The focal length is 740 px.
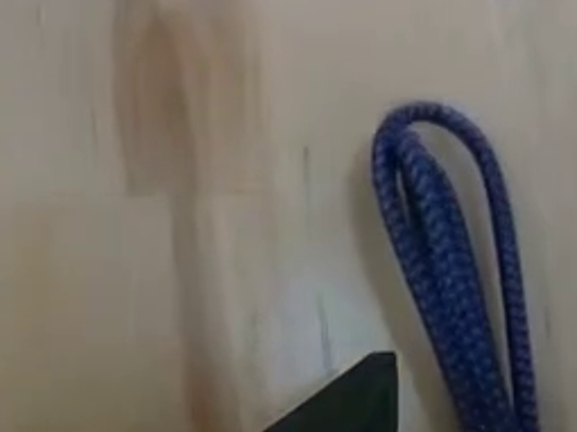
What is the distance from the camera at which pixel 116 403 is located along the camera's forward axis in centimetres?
13.2

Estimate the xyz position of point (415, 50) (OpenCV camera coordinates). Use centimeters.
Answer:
(2.8, -3.6, 16.2)

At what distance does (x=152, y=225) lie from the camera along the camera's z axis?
0.469 ft

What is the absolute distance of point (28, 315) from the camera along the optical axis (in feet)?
0.443

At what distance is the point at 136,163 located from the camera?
14.7 centimetres

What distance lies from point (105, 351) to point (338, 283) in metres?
0.042

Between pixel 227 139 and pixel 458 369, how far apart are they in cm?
6.3

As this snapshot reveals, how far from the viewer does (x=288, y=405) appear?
0.135 meters

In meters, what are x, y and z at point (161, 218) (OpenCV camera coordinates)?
(-0.022, 0.001, 0.143)

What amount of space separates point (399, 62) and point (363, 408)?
96mm

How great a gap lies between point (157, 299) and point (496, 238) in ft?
0.209

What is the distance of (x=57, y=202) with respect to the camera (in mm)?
142

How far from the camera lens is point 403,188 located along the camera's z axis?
0.139 metres

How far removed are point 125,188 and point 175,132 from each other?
0.048 feet

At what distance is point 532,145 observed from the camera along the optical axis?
0.157 meters

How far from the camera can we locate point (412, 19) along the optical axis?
0.538 feet

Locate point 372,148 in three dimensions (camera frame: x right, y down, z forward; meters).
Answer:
(0.018, -0.014, 0.153)

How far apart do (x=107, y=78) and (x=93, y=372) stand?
0.056m
